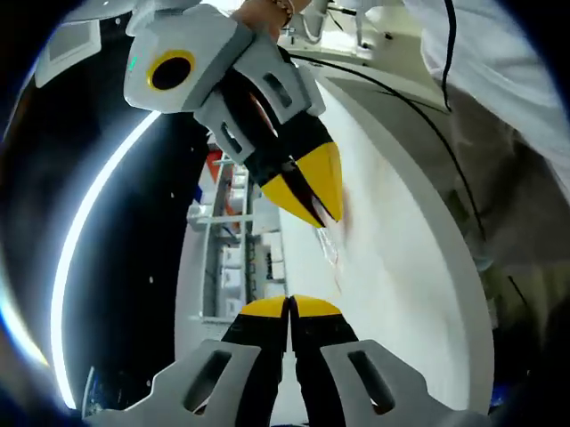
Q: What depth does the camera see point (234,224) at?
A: 3.31 m
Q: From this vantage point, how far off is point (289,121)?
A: 0.09 m
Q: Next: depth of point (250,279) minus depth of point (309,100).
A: 2.79 m
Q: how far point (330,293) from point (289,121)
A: 0.25 m
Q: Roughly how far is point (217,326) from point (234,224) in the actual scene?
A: 1.79 m
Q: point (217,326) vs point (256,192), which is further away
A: Point (256,192)
